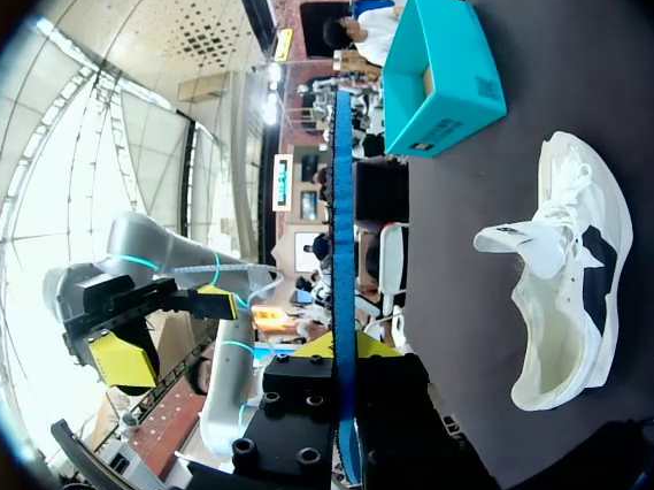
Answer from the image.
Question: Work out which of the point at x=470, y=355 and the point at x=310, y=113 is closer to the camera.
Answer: point at x=470, y=355

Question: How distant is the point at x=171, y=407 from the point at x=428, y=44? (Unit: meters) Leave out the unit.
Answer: 3.97

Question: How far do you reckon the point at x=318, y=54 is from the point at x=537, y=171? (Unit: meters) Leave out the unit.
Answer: 6.21

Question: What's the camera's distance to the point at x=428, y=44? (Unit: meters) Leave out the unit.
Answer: 0.26

